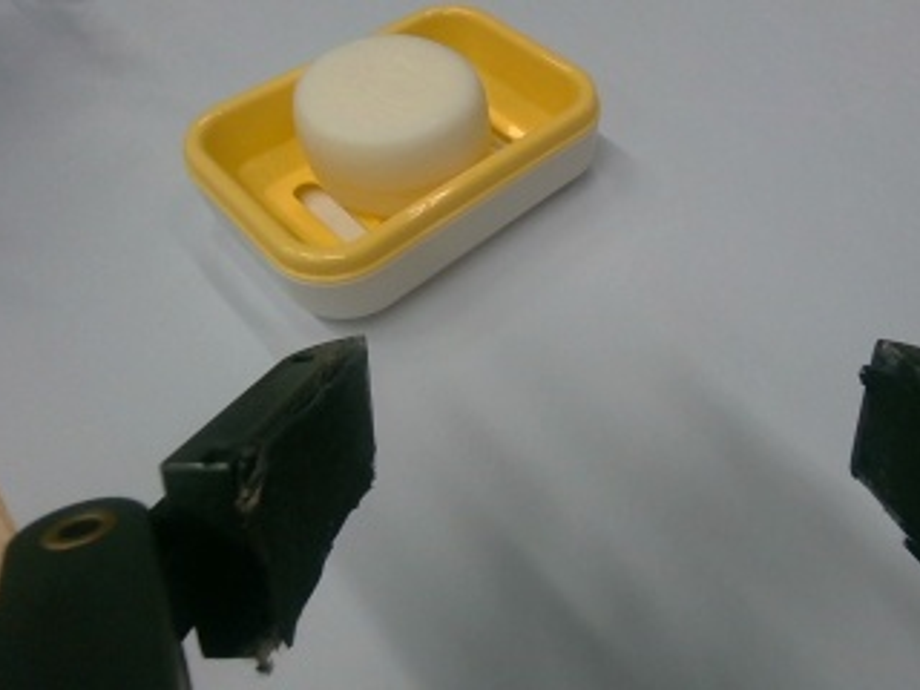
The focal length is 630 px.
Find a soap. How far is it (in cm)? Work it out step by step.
Pixel: (389, 93)
Edge pixels: (307, 159), (474, 75)
Size in pixels = sqrt((474 - 307)^2 + (159 - 75)^2) = 187 px
Physical size ≈ 6.2 cm
Distance from the camera = focal length * physical size / size in pixels = 630 * 6.2 / 187 = 20.9 cm
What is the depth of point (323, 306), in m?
0.193
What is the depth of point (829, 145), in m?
0.270
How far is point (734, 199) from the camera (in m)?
0.250
